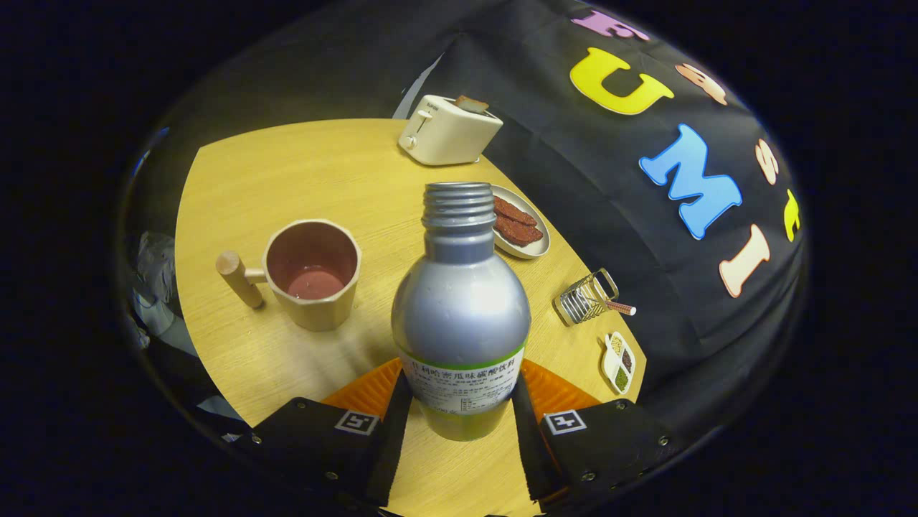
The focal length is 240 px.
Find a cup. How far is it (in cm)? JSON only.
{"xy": [310, 259], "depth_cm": 22.2}
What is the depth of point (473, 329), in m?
0.078
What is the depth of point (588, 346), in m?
0.406
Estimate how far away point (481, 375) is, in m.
0.084
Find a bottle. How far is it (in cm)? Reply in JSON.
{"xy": [460, 306], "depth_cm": 7.9}
